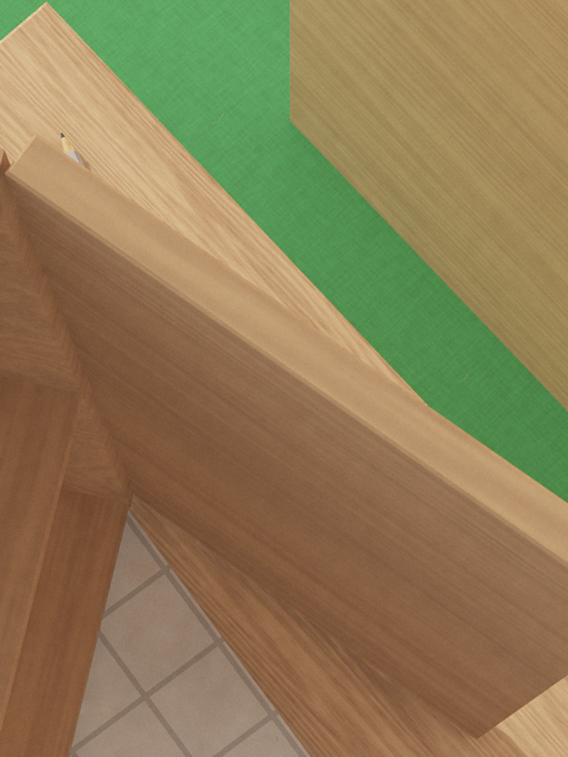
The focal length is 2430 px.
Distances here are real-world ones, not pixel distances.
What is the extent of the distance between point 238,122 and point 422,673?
2.932 ft

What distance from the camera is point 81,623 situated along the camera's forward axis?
1191 millimetres

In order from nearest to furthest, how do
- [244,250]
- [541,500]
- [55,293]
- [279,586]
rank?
[541,500] < [55,293] < [279,586] < [244,250]

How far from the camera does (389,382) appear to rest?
0.641 m

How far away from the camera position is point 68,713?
1183mm

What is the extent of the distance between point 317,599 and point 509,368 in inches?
31.30

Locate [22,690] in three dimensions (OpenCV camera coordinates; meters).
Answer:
(-0.127, 0.152, 1.185)

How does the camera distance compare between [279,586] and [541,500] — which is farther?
[279,586]

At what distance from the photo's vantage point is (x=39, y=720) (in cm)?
118.2

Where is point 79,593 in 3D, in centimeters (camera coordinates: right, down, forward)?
(-10.0, 10.6, 119.4)

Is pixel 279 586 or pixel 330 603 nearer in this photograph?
pixel 330 603

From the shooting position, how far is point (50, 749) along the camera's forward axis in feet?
3.869

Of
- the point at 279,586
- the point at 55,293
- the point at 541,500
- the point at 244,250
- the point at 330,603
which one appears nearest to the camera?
the point at 541,500

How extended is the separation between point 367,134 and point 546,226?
23.9 centimetres

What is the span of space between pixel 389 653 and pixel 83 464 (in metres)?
0.163

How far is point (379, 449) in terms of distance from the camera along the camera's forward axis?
2.152 ft

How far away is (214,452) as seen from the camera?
0.877m

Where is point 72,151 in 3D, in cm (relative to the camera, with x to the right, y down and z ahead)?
(-10.8, -11.6, 124.7)

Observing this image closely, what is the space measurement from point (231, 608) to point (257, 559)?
10.5 centimetres

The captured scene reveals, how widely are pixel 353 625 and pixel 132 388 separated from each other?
0.854 feet

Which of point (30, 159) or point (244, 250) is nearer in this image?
point (30, 159)

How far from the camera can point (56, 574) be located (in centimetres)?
119.6

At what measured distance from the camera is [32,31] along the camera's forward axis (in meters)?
1.268
